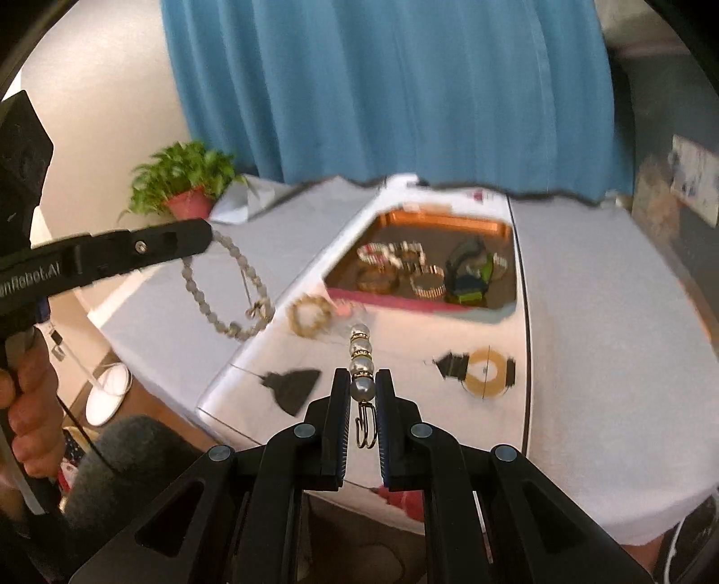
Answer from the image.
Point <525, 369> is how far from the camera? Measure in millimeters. Its depth is about 225 mm.
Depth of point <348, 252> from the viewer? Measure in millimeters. I'd say 423 mm.
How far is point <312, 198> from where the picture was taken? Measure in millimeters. About 721 mm.
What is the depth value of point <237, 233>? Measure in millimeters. Looks like 636 mm.
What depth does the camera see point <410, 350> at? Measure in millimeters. 274 mm from the camera.
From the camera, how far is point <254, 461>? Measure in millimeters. 68 mm from the camera.
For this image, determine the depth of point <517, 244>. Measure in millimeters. I'd say 387 mm.
